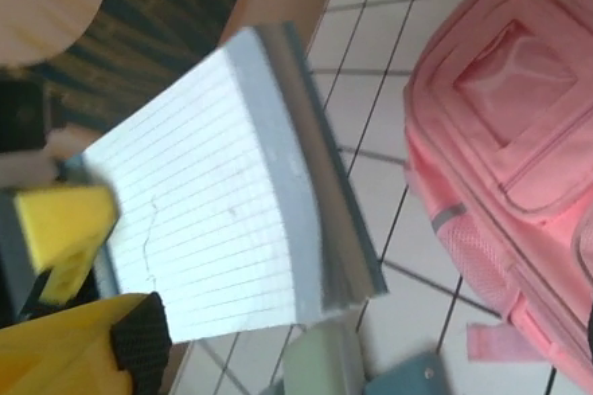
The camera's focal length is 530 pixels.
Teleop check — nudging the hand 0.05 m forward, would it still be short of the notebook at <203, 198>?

Yes.

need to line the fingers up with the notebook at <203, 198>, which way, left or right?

My answer: left.

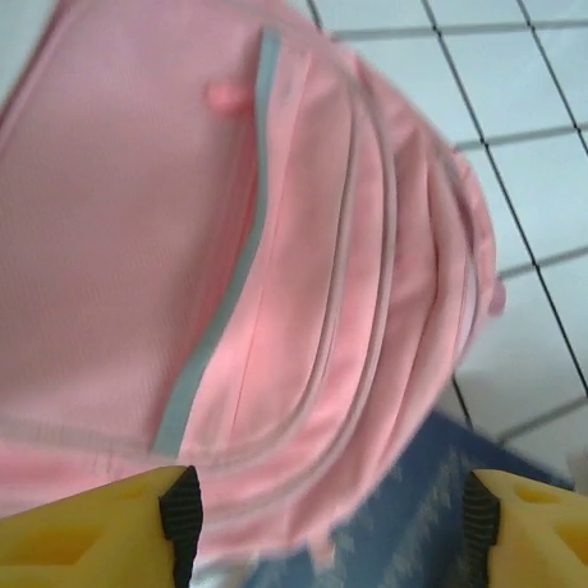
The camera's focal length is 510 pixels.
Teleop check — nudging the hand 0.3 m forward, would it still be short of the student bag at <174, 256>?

No.

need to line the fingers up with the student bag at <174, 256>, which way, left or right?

My answer: left.

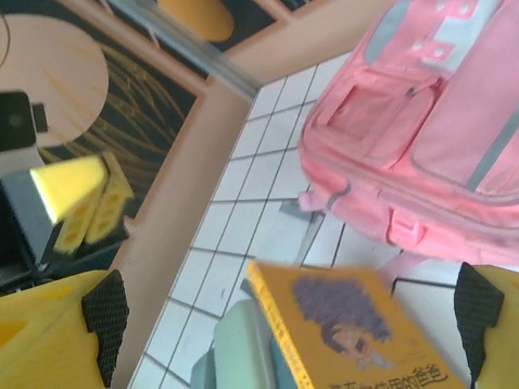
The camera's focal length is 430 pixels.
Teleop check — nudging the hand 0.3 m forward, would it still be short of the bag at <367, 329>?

No.

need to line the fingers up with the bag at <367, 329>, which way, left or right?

My answer: right.

